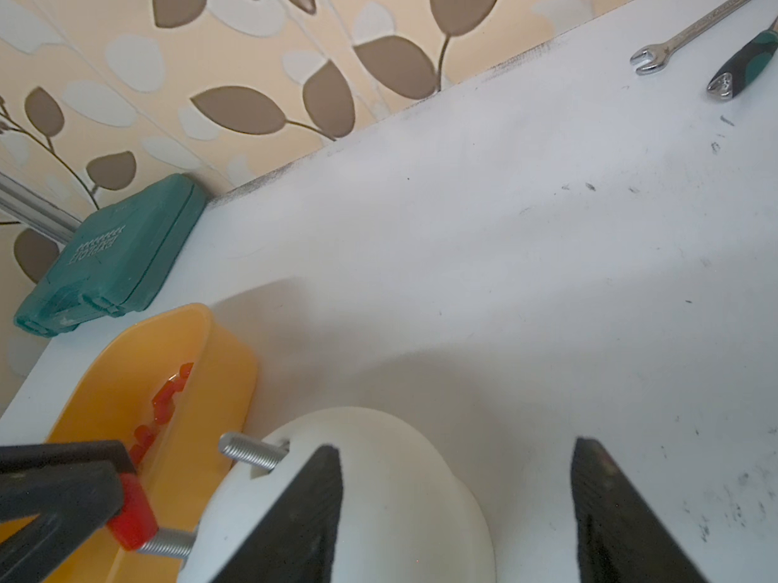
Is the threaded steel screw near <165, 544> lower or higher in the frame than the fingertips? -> lower
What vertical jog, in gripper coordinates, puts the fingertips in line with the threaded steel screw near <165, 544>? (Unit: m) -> down 0.093 m
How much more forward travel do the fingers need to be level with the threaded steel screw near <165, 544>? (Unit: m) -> 0.035 m
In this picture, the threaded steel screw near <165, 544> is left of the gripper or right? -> left
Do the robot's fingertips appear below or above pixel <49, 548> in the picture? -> above
